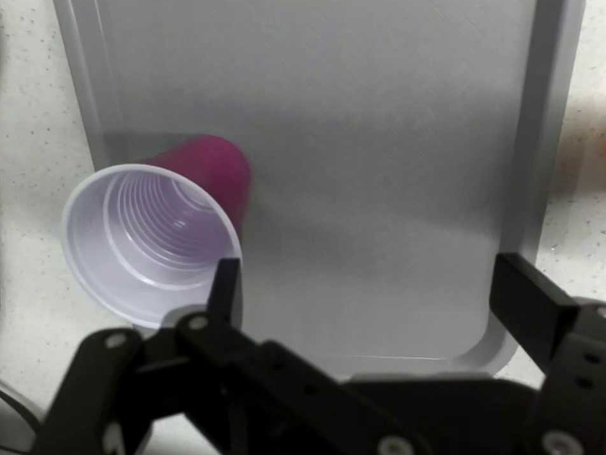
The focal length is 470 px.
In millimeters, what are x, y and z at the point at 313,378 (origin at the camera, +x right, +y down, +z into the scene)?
(2, 29, 89)

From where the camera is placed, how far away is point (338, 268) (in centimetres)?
35.4

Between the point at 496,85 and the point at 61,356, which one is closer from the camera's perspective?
the point at 496,85

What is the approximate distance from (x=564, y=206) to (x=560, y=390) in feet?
0.89

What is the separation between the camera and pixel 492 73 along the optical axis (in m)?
0.29

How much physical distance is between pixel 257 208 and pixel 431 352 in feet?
0.59

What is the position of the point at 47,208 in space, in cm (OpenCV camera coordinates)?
(-20.1, -1.5, 35.9)

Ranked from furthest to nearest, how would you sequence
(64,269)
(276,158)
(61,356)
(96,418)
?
(61,356) → (64,269) → (276,158) → (96,418)

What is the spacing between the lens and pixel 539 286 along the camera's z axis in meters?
0.14

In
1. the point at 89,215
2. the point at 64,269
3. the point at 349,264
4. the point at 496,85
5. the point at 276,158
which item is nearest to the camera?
the point at 89,215

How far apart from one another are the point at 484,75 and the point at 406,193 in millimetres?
86

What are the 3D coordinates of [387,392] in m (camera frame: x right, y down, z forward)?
(0.017, 0.033, 0.093)

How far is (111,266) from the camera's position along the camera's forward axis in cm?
24.7

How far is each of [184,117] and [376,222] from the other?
0.15 metres

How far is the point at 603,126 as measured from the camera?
29.6 cm

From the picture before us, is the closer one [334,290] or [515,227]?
[515,227]

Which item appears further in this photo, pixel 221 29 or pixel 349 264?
pixel 349 264

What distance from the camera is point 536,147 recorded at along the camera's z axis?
303 mm

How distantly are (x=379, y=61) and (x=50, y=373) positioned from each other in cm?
40.4

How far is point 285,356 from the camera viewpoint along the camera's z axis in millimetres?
95

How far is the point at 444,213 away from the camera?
0.33 metres

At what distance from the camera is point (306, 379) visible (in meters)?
0.09

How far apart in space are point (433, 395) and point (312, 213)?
24.9cm
